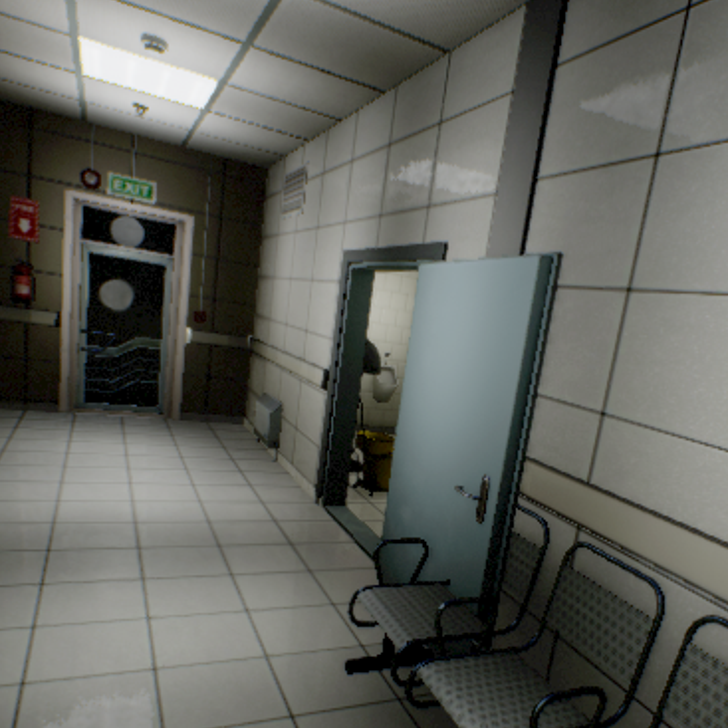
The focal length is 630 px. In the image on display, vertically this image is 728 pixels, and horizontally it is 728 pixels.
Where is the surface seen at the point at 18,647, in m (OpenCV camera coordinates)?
(-1.55, 1.31, 2.96)

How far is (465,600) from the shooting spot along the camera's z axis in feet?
7.73

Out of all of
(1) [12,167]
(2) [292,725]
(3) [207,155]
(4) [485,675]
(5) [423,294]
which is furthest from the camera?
(3) [207,155]

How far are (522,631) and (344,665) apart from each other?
92 centimetres

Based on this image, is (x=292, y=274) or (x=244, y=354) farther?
(x=244, y=354)

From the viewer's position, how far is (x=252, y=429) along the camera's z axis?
840cm

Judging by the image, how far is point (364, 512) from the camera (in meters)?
5.56

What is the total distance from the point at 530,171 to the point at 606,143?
0.48 m

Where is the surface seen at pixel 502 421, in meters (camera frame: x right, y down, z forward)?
(0.61, 0.26, 2.72)

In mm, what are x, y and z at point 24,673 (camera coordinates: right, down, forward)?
(-1437, 1339, 2764)

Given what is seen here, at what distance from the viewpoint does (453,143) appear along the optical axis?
3.95m

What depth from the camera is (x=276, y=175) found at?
8.26 meters

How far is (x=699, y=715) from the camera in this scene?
1.70 m

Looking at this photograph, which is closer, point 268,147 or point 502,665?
point 502,665

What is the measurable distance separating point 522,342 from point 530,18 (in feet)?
5.45

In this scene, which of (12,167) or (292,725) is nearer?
(292,725)

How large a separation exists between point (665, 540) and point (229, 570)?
2.87 m

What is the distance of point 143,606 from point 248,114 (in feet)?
14.9

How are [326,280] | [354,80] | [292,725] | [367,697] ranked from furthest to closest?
[326,280]
[354,80]
[367,697]
[292,725]

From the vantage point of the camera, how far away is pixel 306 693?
2.75 m

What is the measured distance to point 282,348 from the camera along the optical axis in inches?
290

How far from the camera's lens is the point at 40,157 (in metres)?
7.96

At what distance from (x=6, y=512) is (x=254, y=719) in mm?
2932
